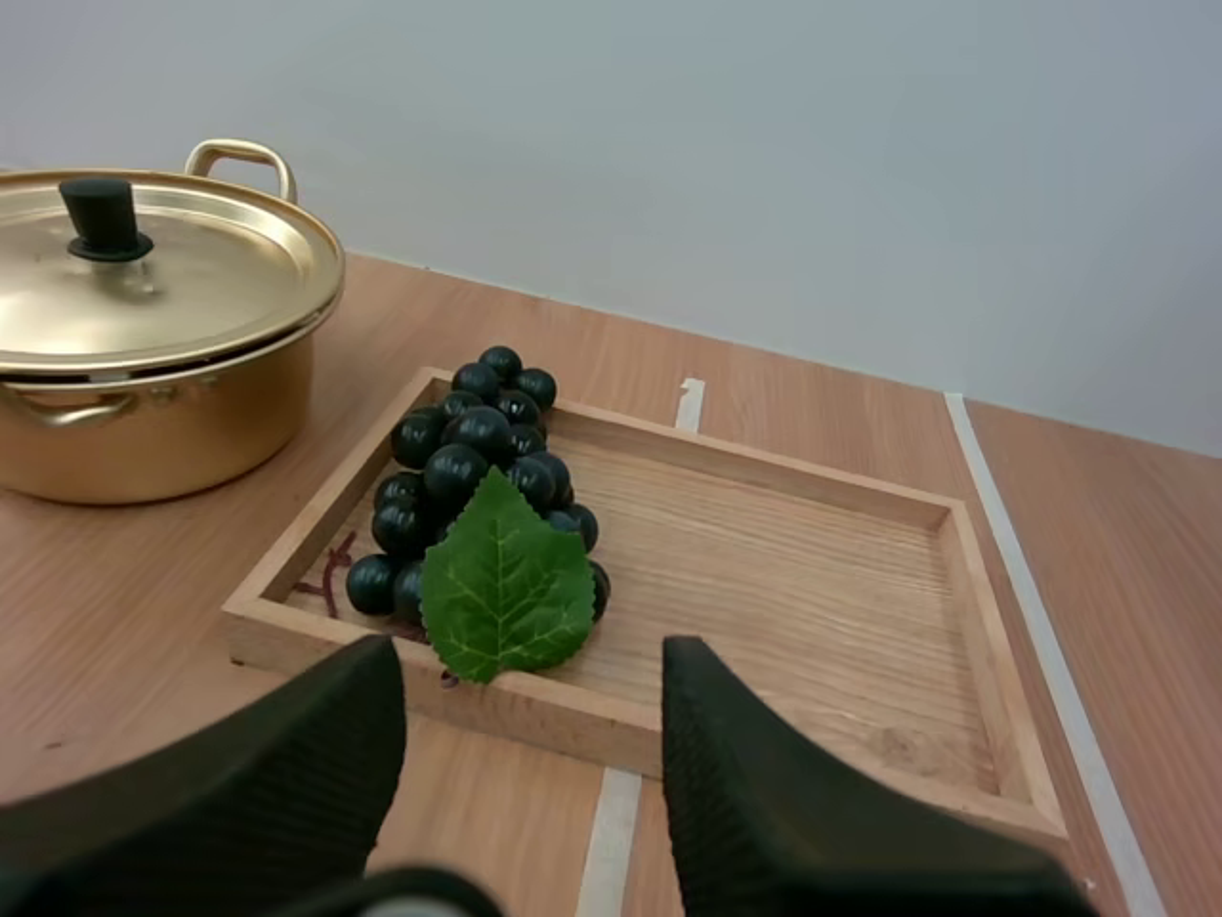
In terms of distance to the camera, which is greater: the wooden tray seen at 802,575 or the pot seen at 155,365? Answer in JSON.
Answer: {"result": "wooden tray"}
Would you say the green leaf seen at 501,579 is wider than 4 centimetres? Answer in JSON.
Answer: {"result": true}
Estimate the camera's range to the green leaf seen at 501,579. (Unit: centimetres) Answer in JSON.
Answer: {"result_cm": 22.1}
